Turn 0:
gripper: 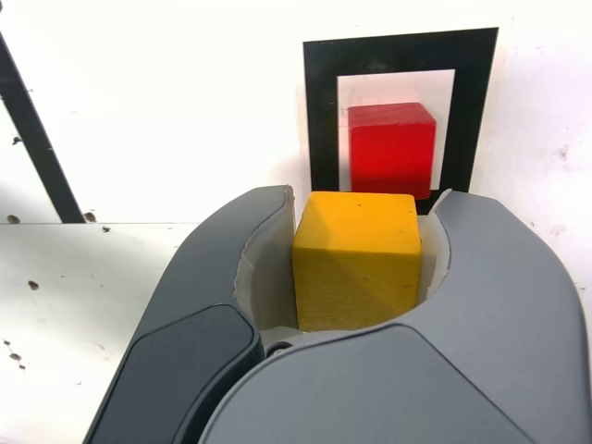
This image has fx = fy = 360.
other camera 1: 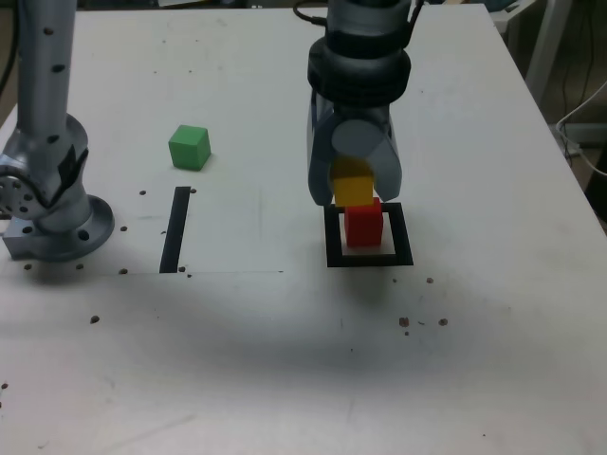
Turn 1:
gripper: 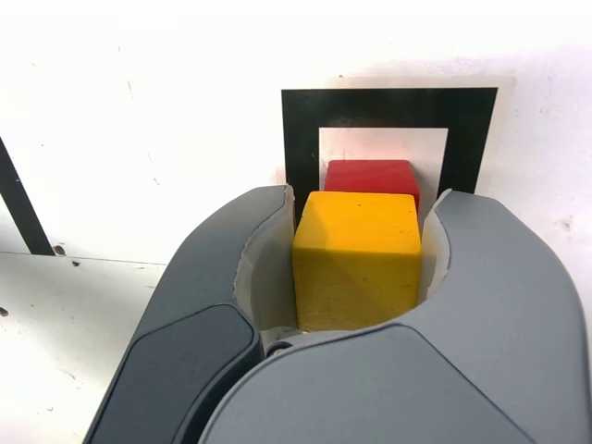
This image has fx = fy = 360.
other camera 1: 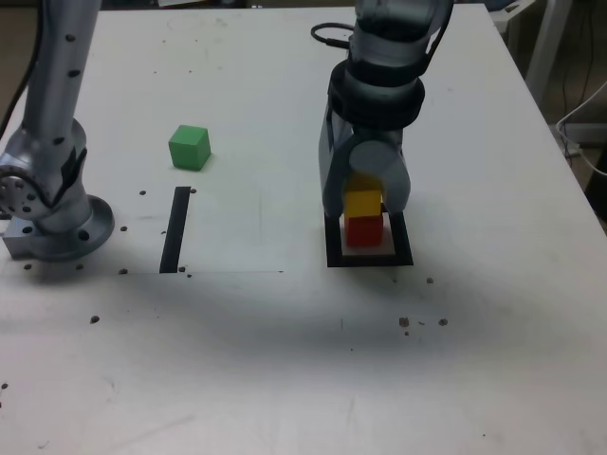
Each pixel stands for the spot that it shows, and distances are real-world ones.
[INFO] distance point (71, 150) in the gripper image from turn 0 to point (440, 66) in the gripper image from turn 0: 23 centimeters.
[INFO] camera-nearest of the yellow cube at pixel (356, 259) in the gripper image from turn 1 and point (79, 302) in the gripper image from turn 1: The yellow cube at pixel (356, 259) in the gripper image from turn 1.
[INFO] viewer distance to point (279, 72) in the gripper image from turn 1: 17 centimeters.
